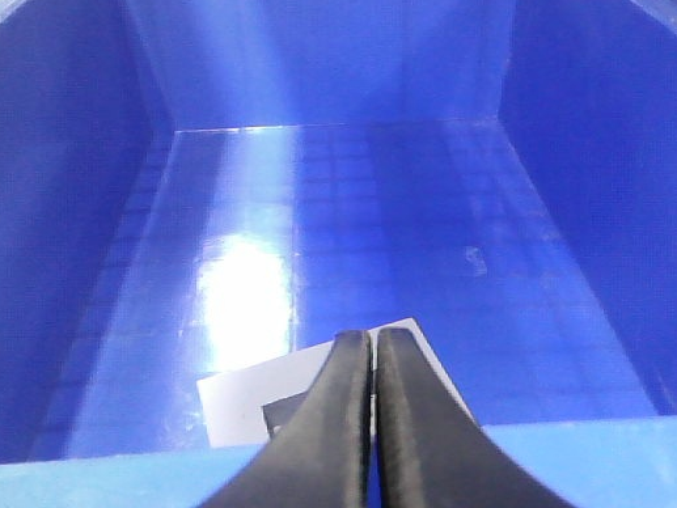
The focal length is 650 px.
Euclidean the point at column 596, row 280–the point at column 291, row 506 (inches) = 14.3
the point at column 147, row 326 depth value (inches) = 15.7
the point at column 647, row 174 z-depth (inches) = 12.8
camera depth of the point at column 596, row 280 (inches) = 15.4
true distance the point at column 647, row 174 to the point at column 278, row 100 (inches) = 13.2
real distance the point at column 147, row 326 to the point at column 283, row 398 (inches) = 6.8
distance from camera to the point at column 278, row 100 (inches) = 22.3
